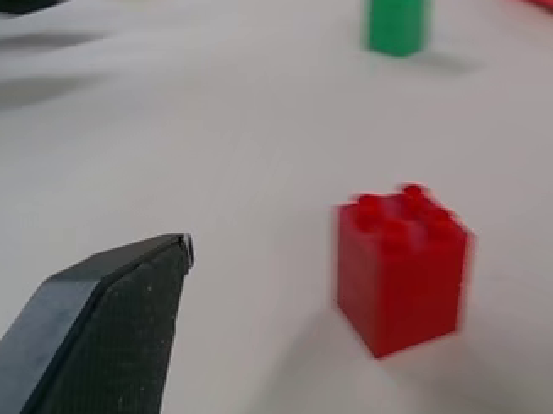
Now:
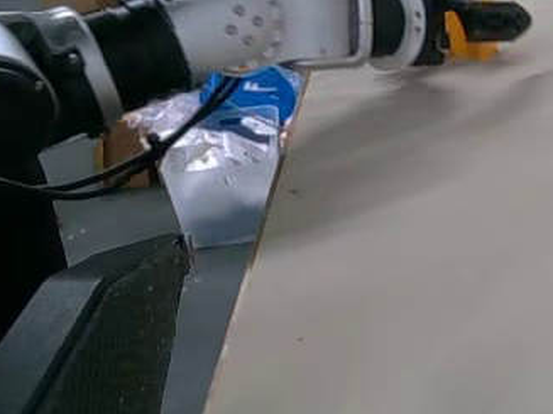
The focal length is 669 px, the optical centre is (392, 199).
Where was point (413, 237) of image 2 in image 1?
[57, 104]
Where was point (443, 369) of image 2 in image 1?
[76, 180]
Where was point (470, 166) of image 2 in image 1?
[118, 57]
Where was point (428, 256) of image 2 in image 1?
[70, 115]
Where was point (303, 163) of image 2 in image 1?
out of view
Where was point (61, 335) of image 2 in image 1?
on the gripper
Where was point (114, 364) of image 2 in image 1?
on the gripper
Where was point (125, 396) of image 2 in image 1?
on the gripper
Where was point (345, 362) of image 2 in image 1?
out of view
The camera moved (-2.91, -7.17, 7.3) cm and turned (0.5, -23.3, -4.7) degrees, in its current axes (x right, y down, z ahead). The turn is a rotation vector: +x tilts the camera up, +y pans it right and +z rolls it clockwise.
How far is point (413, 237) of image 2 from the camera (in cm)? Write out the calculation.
In image 1: (57, 104)
Lens distortion: small
Corrected for the turn = (57, 104) rotated by (-0.5, 23.3, 4.7) degrees = (361, 106)
Shift in y = 106 - 237 = -131 px
Pixels from centre = 106 - 199 = -93 px
Depth = (focal length * move down - pixels from centre * move ahead) / shift = (669 * (-7.17) - (-93) * 7.3) / (-131) = (-4796.73 - (-678.9)) / (-131) = -4117.83 / (-131) = 31.4 cm
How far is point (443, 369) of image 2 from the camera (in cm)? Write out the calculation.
In image 1: (76, 180)
Lens distortion: small
Corrected for the turn = (76, 180) rotated by (-0.5, 23.3, 4.7) degrees = (371, 175)
Shift in y = 175 - 369 = -194 px
Pixels from centre = 175 - 199 = -24 px
Depth = (focal length * move down - pixels from centre * move ahead) / shift = (669 * (-7.17) - (-24) * 7.3) / (-194) = (-4796.73 - (-175.2)) / (-194) = -4621.53 / (-194) = 23.8 cm
